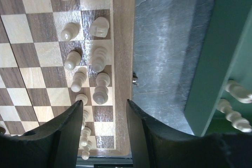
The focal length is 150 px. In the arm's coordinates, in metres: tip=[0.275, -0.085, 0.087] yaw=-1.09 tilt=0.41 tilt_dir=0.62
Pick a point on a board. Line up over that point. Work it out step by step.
Board: at (15, 52)
Where the gripper would land: (105, 99)
Offset right in the image ≈ -0.112 m
Offset up in the image ≈ 0.036 m
Image right, in the arm's axes = (cos(yaw), sin(yaw)) = (cos(-1.09), sin(-1.09)) = (0.462, -0.887)
Image up, in the arm's axes = (-sin(yaw), cos(yaw)) = (0.887, 0.462)
Move = offset right × image right + offset up × image up = -0.112 × (0.462, -0.887) + 0.036 × (0.887, 0.462) = (-0.020, 0.116) m
Goal = tip + move = (0.275, -0.085) + (-0.020, 0.116) = (0.255, 0.031) m
Length of the move = √((-0.020)² + 0.116²) = 0.118 m
Already lined up (within 0.02 m)? 0.118 ≥ 0.02, so no
